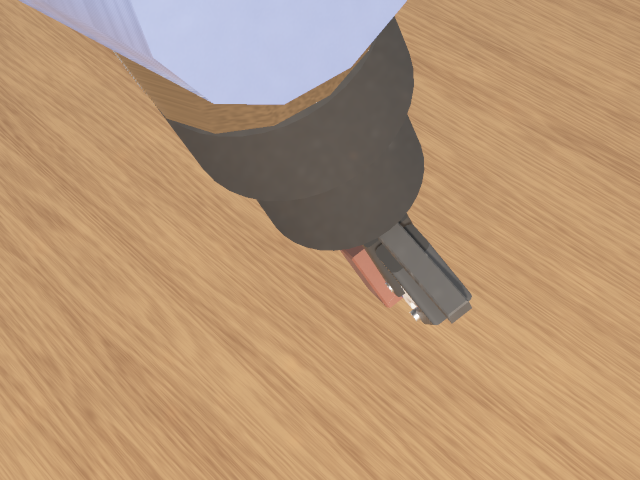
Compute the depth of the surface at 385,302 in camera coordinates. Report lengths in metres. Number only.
0.438
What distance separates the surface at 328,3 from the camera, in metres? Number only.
0.259
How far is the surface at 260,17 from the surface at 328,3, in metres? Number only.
0.020
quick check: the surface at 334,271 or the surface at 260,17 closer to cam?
surface at 260,17
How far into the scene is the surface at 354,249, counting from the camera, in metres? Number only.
0.435
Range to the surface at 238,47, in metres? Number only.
0.245
